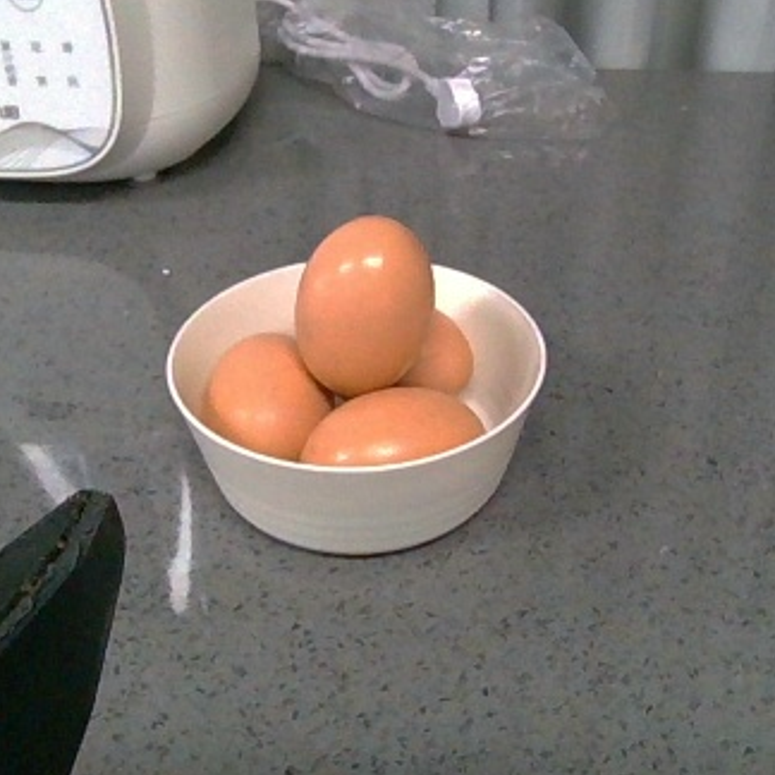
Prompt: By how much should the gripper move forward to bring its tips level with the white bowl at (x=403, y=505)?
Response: 13.0 cm along the approach axis.

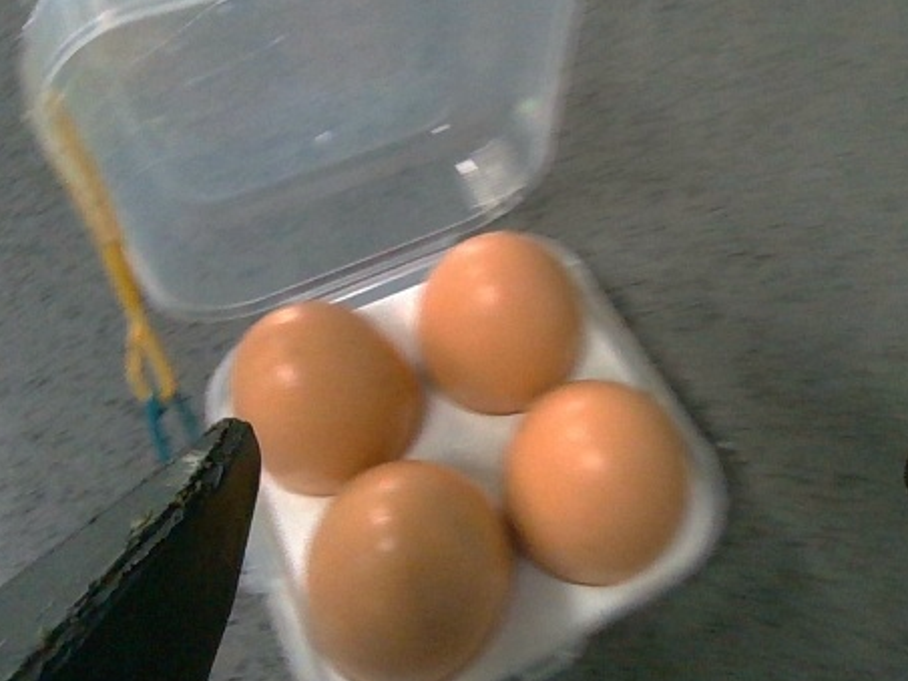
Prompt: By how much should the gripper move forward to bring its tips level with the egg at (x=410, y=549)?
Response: 2.7 cm along the approach axis.

